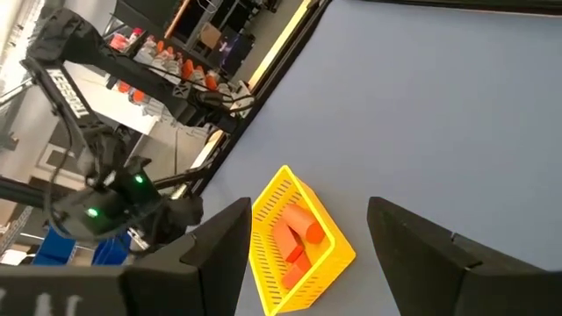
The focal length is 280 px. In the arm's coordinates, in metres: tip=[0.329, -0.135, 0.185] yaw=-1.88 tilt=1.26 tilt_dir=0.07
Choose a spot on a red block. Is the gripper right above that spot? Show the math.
Red block: at (290, 246)
Where the gripper would land: (496, 301)
Offset right in the image ≈ -0.188 m
Offset up in the image ≈ 0.098 m
Image right, in the arm's axes = (cos(yaw), sin(yaw)) = (cos(-1.88), sin(-1.88)) = (-0.304, -0.953)
Image up, in the arm's axes = (-sin(yaw), cos(yaw)) = (0.953, -0.304)
Move = offset right * image right + offset up * image up = -0.188 * (-0.304, -0.953) + 0.098 * (0.953, -0.304) = (0.151, 0.149) m
New position = tip + move = (0.329, -0.135) + (0.151, 0.149) = (0.480, 0.014) m
Length of the move = sqrt(0.151^2 + 0.149^2) = 0.212 m
Lined up (within 0.02 m)? 0.212 >= 0.02, so no
